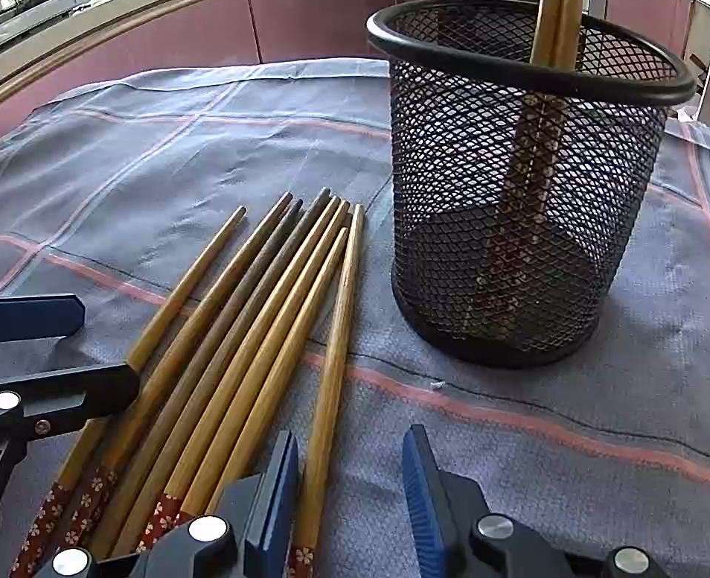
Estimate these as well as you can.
What distance is pixel (x=59, y=113) from the camera at? Measure in cm. Reply in plain English.
Answer: By my estimate, pixel (x=59, y=113) is 36.8 centimeters from the camera.
So how far is pixel (x=461, y=316) from pixel (x=219, y=477)? Measure in cm. Reply in plain English.
Answer: As the crow flies, pixel (x=461, y=316) to pixel (x=219, y=477) is 8.8 centimeters.
What distance is pixel (x=187, y=160) from the camera at? Measure in cm. Reply in plain English.
Answer: The picture puts pixel (x=187, y=160) at a depth of 25.6 centimeters.
Depth reading at pixel (x=706, y=99)? Measure in cm. Reply in plain English.
Answer: Pixel (x=706, y=99) sits 114.0 centimeters from the camera.
Pixel (x=461, y=316) is less than 20 centimeters from camera, true?
Answer: yes
How far does pixel (x=549, y=280) lie from the point of view of this shot? Measure in cm. Reply in plain English.
Answer: From where the picture was taken, pixel (x=549, y=280) is about 12.0 centimeters away.
Looking at this photo, what's the depth of pixel (x=578, y=383)? Measure in cm. Reply in plain English.
Answer: The camera is separated from pixel (x=578, y=383) by 13.3 centimeters.
What distance separates pixel (x=219, y=477) from the camera? Measure in cm. Reply in plain English.
Answer: The depth of pixel (x=219, y=477) is 12.0 centimeters.
